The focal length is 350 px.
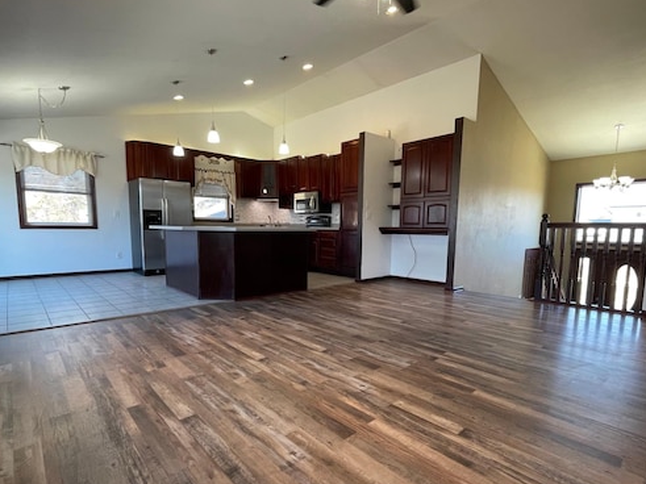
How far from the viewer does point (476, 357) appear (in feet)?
8.51

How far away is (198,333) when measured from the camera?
10.2 ft

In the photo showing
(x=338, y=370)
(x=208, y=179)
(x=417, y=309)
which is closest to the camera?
(x=338, y=370)

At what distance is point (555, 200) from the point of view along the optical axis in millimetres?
8870

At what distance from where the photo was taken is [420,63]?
18.8 feet

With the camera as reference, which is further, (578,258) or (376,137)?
(376,137)

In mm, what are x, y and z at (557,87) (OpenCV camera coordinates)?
(3874, -2529, 6034)

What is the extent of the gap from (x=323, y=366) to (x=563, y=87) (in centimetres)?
635

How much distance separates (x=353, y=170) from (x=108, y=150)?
4652 mm

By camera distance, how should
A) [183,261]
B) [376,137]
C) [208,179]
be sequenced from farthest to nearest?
[208,179] > [376,137] > [183,261]

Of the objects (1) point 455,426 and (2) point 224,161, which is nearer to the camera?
(1) point 455,426

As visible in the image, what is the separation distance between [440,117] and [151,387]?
18.3ft

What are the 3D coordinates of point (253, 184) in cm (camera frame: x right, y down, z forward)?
(-164, -131, 821)

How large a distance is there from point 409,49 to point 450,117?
3.90 feet

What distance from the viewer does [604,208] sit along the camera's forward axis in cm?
817

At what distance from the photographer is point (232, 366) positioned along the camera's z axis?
2373 mm

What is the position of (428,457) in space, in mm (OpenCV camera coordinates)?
(456, 937, 1445)

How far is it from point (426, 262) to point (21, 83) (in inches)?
243

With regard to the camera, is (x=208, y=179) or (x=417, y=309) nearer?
(x=417, y=309)

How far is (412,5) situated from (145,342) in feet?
12.3

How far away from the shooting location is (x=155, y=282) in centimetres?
575

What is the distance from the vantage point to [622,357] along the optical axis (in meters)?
2.64

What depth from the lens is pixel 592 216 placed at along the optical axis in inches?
330
